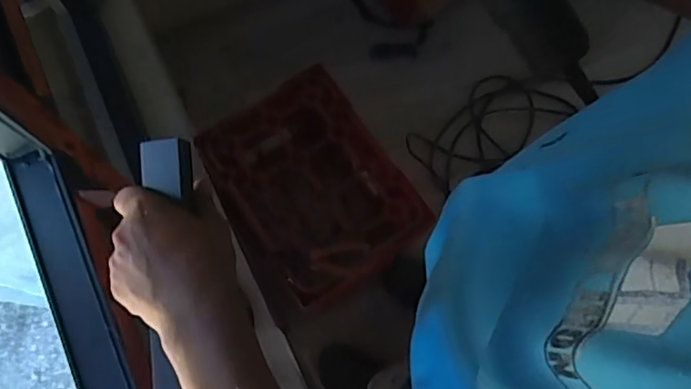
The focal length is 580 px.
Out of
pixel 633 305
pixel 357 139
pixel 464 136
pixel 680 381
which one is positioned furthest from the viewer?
pixel 464 136

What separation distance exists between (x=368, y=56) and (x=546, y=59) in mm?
1183

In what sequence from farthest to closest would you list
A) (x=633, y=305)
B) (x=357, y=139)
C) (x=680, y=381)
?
1. (x=357, y=139)
2. (x=633, y=305)
3. (x=680, y=381)

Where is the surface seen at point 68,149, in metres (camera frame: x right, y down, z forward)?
(-0.266, -0.043, 0.548)

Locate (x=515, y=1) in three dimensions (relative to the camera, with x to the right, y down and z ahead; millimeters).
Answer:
(143, -163, 499)

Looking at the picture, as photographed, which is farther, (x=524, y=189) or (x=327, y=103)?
(x=327, y=103)

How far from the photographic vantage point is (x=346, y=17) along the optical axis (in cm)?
157.7

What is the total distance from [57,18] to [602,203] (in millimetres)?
1290

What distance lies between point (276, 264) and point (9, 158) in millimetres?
607

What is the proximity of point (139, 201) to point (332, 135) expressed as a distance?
780 mm

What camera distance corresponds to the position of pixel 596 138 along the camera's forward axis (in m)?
0.34

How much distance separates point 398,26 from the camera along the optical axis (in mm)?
1610

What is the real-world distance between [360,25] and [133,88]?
62.9 cm

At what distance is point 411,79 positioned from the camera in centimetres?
164.5

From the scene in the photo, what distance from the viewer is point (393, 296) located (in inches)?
57.04

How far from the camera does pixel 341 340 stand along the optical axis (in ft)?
4.64

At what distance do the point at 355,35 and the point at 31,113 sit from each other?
1214 mm

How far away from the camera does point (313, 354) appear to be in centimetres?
139.7

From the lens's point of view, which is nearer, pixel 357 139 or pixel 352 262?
pixel 352 262

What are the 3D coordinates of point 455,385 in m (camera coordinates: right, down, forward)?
(0.081, 0.142, 0.440)

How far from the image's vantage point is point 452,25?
61.53 inches

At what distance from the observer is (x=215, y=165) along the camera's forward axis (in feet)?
3.65

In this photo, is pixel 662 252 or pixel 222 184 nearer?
pixel 662 252
